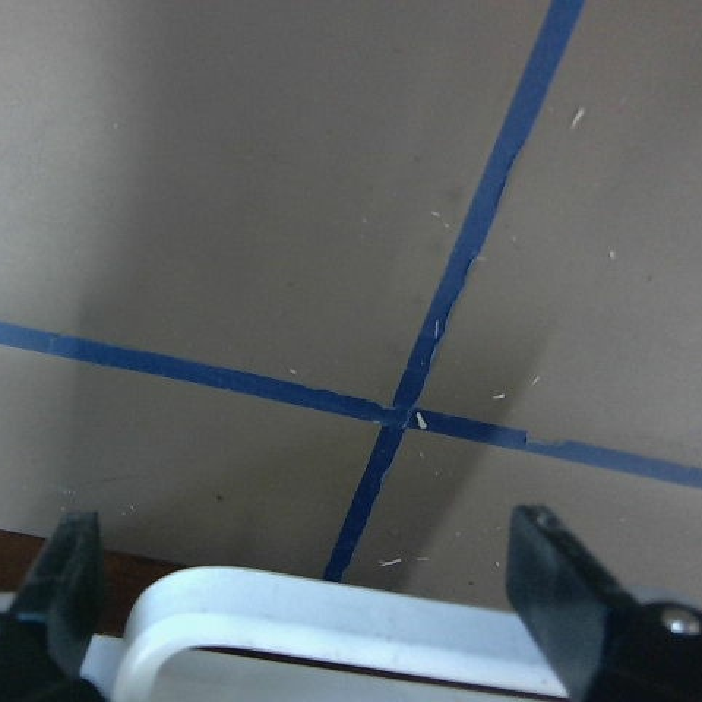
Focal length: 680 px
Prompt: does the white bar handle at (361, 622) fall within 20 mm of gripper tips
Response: no

